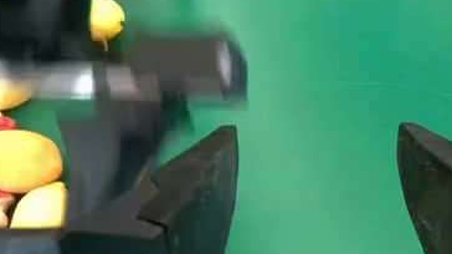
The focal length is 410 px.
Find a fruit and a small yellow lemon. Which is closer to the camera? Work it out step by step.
Fruit: at (15, 156), depth ≈ 36.6 cm
Small yellow lemon: at (107, 19), depth ≈ 48.6 cm
Depths: 36.6 < 48.6
Closer to the camera: fruit
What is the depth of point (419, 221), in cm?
9.4
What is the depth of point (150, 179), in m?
0.074
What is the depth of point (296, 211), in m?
0.398
